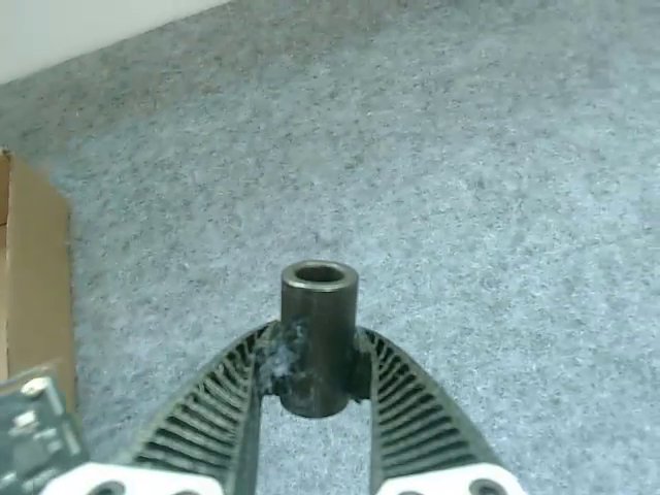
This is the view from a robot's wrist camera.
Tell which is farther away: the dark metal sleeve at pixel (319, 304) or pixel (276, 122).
pixel (276, 122)
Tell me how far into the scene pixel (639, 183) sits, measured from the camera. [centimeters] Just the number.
24.9
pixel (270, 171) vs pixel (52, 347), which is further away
pixel (270, 171)
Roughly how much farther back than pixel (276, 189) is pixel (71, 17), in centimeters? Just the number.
6.8
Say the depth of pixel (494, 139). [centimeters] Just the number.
27.6
